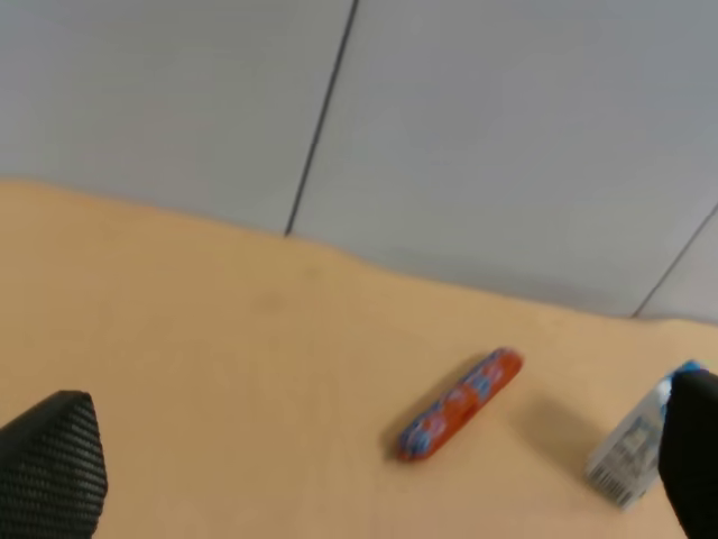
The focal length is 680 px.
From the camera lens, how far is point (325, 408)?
0.502 m

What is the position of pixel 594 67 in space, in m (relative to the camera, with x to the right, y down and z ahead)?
(0.191, -0.167, 0.570)

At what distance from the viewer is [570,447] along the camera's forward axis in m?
0.554

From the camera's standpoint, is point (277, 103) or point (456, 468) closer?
point (456, 468)

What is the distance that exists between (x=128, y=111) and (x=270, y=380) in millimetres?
250

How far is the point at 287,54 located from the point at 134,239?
0.199 meters

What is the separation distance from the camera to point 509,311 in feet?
2.210

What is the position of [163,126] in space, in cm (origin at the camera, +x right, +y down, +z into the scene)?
(-16.6, -12.1, 57.4)

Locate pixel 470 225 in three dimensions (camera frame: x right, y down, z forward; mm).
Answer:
(106, -45, 669)

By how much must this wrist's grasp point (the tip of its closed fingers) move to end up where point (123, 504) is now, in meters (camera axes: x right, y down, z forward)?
(-0.141, 0.107, 0.277)

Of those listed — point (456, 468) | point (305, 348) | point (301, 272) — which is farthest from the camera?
point (301, 272)

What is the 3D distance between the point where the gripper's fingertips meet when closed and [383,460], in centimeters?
37.7

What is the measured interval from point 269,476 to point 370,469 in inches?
2.83

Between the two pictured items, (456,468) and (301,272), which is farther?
(301,272)

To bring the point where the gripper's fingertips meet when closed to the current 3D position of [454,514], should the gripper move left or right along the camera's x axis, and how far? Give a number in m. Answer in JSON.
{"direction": "right", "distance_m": 0.059}

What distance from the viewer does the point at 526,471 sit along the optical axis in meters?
0.519

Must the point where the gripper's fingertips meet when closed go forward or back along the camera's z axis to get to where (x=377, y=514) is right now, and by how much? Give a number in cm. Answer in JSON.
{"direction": "forward", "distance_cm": 32.7}

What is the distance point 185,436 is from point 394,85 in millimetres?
321

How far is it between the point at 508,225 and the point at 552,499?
0.884 feet

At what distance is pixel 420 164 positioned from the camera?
0.620 meters

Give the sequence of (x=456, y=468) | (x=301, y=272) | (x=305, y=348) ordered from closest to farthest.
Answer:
(x=456, y=468) → (x=305, y=348) → (x=301, y=272)

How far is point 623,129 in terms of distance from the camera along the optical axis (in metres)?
0.610

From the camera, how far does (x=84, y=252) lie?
54.6cm

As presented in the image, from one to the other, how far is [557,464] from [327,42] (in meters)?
0.375

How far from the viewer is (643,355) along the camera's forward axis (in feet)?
2.253

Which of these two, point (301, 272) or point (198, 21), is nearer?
point (198, 21)

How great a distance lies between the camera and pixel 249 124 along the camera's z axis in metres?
0.580
